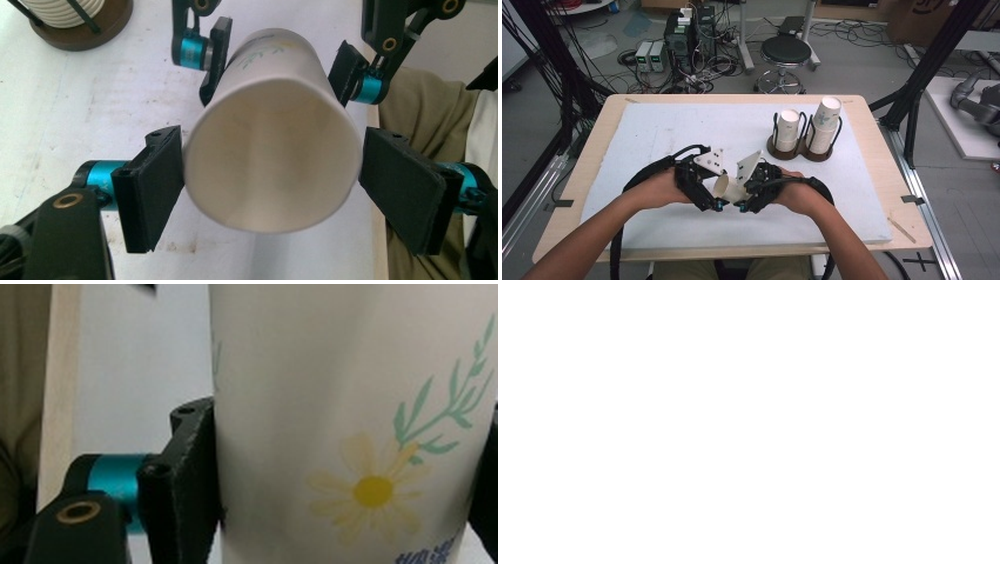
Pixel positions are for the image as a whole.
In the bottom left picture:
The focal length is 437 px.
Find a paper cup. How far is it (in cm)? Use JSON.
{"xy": [350, 412], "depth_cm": 6.0}
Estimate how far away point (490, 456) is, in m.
0.081
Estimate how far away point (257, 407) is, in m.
0.065
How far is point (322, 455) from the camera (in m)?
0.063
